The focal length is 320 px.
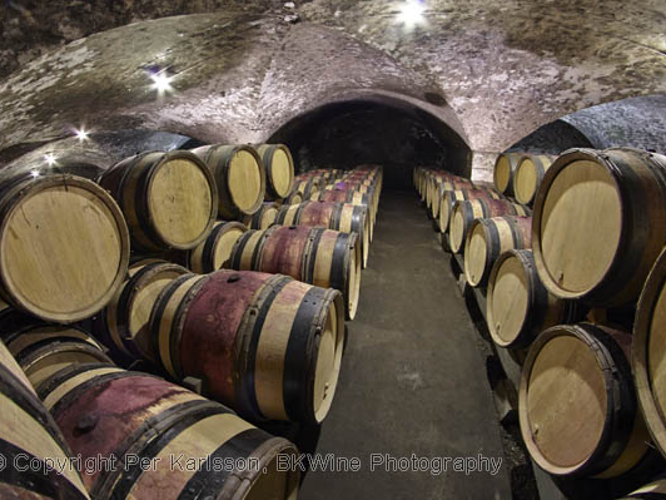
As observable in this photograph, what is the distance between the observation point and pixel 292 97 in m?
7.52

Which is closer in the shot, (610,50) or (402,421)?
(402,421)

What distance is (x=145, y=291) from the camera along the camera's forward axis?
216 centimetres

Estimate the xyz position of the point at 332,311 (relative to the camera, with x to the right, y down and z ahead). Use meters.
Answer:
(-0.01, 0.38, 2.02)

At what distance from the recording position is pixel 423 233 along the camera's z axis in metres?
6.43

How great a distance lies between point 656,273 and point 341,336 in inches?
62.2

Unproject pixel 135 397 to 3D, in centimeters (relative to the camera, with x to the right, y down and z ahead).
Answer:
(-77, 57, 122)

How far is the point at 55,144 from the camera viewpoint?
709 centimetres

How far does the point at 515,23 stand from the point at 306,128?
8161mm

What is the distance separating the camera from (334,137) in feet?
45.4

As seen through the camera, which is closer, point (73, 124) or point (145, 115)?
point (73, 124)

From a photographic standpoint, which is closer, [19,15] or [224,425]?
[224,425]

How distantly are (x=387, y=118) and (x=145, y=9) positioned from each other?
1179cm

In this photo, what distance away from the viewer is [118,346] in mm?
2099

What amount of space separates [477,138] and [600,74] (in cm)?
222

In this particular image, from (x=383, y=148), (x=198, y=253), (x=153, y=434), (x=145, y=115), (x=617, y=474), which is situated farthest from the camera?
(x=383, y=148)

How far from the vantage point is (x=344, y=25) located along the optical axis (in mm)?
4467

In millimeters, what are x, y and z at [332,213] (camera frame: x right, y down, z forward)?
(-14, -403, 3602)

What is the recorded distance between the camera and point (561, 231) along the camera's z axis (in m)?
1.77

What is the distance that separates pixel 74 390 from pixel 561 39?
6640mm

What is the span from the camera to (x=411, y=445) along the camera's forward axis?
7.00ft

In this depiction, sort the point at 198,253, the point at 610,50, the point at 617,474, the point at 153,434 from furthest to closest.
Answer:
the point at 610,50 → the point at 198,253 → the point at 617,474 → the point at 153,434

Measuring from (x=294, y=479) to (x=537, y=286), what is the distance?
1690mm
